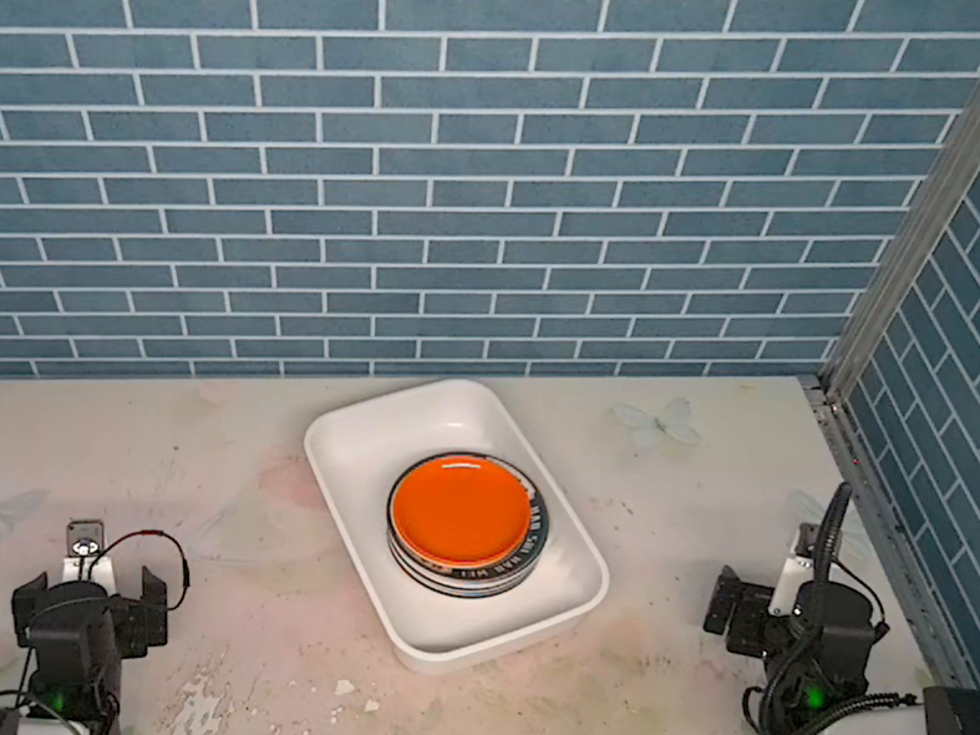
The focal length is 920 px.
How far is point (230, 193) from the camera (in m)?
1.068
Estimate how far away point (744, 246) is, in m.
1.124
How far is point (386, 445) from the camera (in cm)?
115.3
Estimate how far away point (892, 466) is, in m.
1.171
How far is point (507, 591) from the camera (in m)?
1.009
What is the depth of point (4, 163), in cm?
103.7
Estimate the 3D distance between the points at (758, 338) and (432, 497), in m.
0.539
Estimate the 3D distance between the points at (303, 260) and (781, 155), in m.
0.562
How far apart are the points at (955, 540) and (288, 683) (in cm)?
76.6
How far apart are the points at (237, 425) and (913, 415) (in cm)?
84.5
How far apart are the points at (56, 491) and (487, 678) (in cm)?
57.2
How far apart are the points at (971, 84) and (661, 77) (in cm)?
32.9
